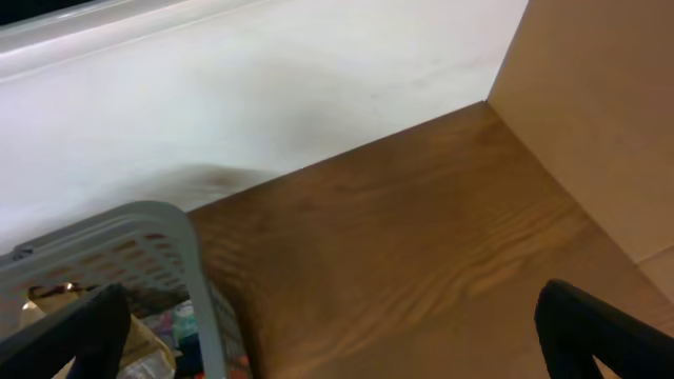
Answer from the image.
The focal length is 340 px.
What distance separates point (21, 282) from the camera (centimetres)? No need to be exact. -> 36 cm.
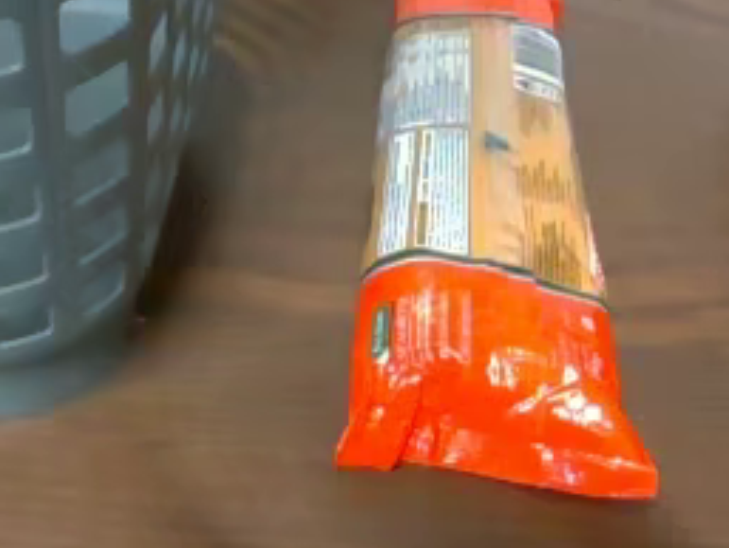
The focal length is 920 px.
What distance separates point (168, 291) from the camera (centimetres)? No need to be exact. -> 33 cm.
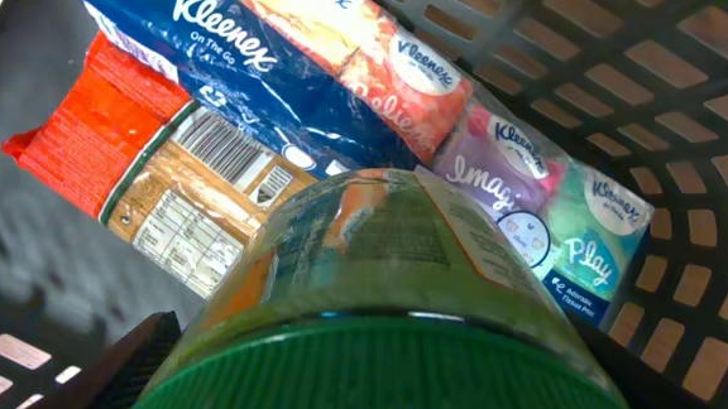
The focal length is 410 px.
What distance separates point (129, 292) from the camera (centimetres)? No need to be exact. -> 23 cm.
